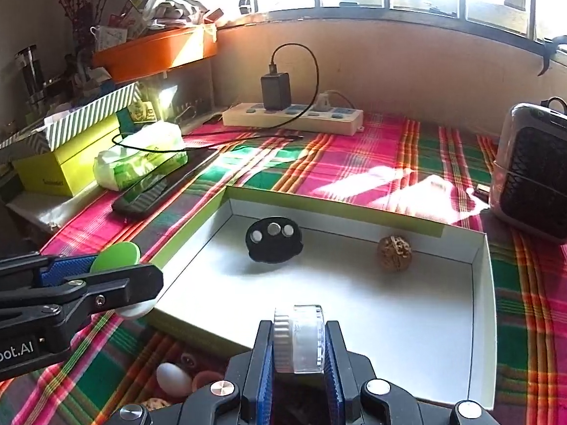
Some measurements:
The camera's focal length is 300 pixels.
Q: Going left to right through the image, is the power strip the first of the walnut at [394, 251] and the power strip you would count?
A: yes
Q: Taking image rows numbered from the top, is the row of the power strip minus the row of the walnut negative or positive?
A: negative
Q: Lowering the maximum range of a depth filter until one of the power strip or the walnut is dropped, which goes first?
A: the power strip
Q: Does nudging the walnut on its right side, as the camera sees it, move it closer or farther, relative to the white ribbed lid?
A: closer
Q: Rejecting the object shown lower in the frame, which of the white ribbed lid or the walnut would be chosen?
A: the walnut
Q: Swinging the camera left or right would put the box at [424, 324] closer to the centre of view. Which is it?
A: right
